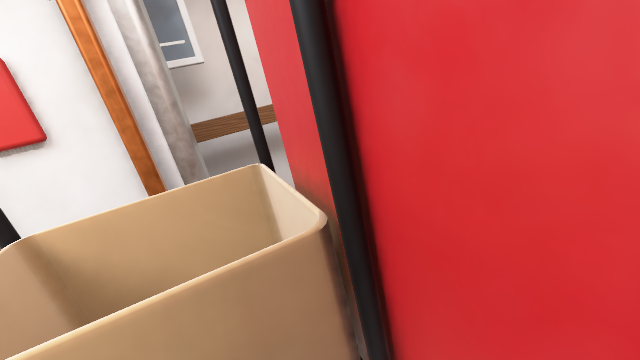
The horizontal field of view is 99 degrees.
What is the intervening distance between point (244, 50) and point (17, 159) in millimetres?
1566

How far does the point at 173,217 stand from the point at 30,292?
291 millimetres

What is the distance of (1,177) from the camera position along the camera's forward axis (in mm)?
1002

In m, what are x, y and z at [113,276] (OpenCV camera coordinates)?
(-0.505, 0.236, 0.667)

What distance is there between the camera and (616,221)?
11.7cm

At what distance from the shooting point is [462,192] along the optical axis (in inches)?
7.51

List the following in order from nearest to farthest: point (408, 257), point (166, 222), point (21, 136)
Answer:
point (408, 257), point (166, 222), point (21, 136)

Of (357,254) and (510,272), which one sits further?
(357,254)

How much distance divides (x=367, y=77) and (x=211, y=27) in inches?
87.23

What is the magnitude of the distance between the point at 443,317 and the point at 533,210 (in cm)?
16.5

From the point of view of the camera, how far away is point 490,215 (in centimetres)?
17.5

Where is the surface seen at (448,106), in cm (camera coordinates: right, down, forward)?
(8.4, -4.8, 17.8)

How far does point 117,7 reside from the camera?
1045 mm

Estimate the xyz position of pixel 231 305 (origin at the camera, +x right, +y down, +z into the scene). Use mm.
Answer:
(-104, 148, 321)

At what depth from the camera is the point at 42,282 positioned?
59.6 centimetres

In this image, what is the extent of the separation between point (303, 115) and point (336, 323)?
0.33m

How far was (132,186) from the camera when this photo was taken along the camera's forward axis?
117.7 centimetres

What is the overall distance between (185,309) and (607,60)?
0.37 meters

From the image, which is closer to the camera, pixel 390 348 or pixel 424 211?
pixel 424 211

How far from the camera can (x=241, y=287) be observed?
1.052ft

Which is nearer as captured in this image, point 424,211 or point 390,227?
point 424,211

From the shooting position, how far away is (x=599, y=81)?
10.7 cm

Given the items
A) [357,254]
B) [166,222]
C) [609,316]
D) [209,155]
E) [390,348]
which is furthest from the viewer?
[209,155]
